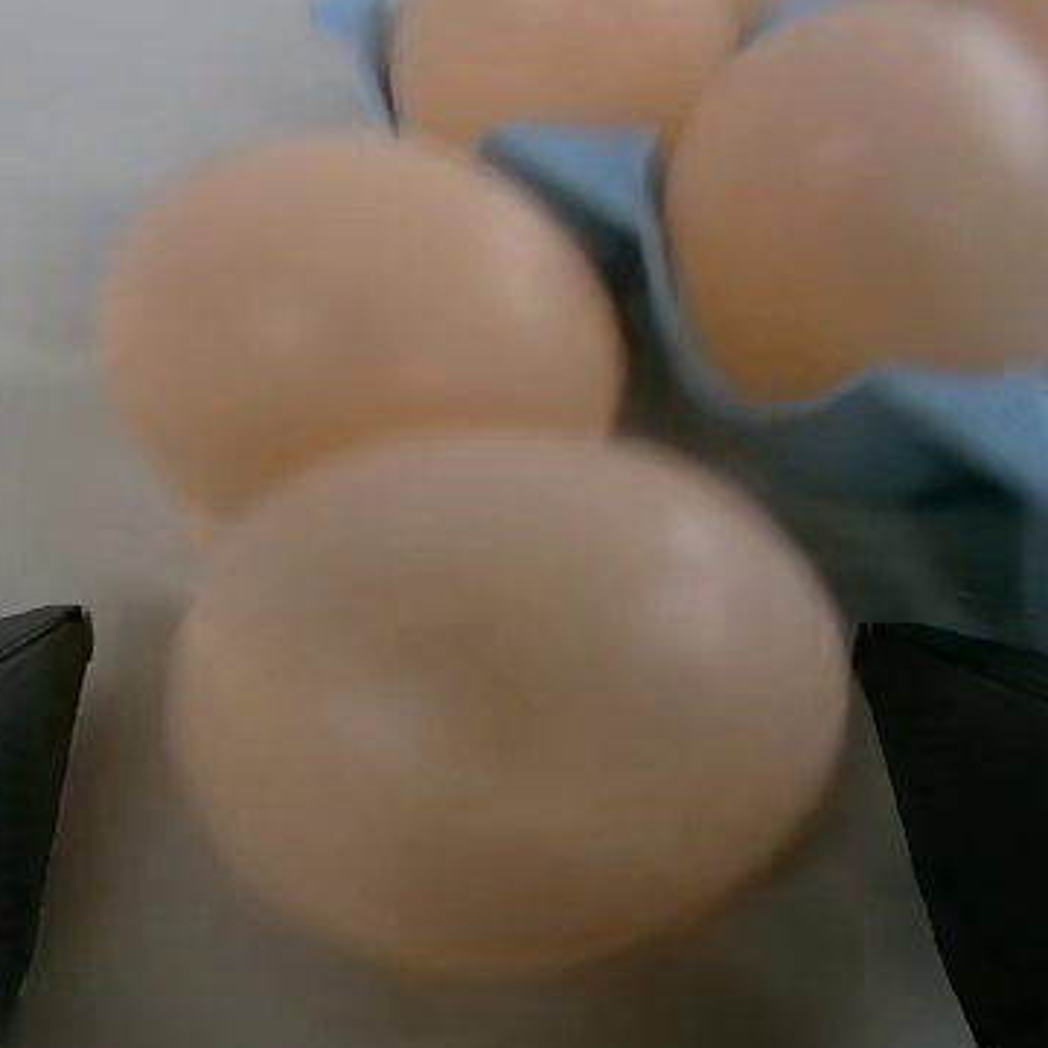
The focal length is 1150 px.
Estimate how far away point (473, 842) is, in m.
0.069
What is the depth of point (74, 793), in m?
0.096
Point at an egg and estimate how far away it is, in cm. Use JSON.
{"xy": [330, 292], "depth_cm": 9.0}
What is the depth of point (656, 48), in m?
0.118
